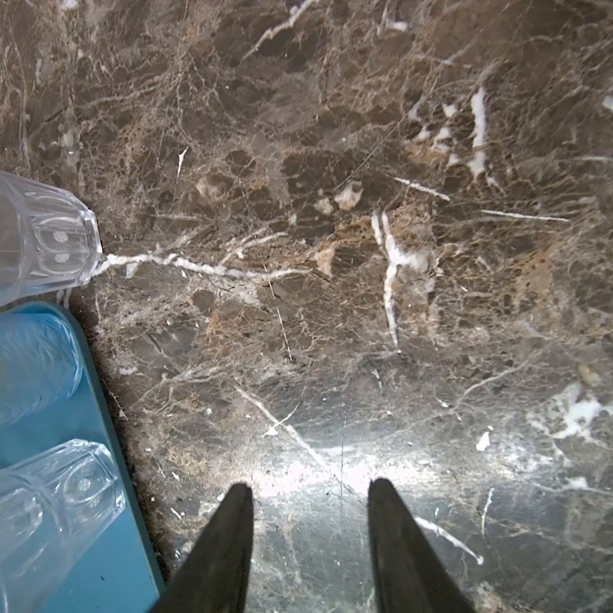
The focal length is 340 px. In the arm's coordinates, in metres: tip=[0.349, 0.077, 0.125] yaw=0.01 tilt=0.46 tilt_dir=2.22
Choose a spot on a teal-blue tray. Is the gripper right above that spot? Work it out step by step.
Teal-blue tray: at (112, 582)
Where the gripper would land: (363, 375)
Offset right in the picture ≈ -0.194 m
Offset up in the picture ≈ -0.171 m
Picture right, in the arm's axes = (cos(yaw), sin(yaw)) = (cos(0.01), sin(0.01)) = (1.000, 0.010)
Picture up, in the arm's axes = (-sin(yaw), cos(yaw)) = (-0.010, 1.000)
Move = offset right × picture right + offset up × picture up = -0.194 × (1.000, 0.010) + (-0.171) × (-0.010, 1.000) = (-0.192, -0.173) m
New position = tip + move = (0.349, 0.077) + (-0.192, -0.173) = (0.157, -0.096) m
Length of the move = √((-0.192)² + (-0.173)²) = 0.258 m
Lined up (within 0.02 m)? 0.258 ≥ 0.02, so no
